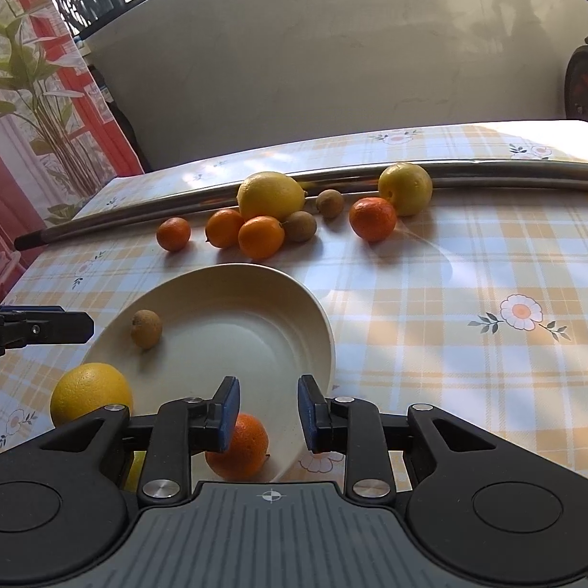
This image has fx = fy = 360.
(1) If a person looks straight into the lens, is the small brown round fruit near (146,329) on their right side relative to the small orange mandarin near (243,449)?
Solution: yes
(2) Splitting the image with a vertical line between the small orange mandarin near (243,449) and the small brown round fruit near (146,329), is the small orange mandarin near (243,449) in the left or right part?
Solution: right
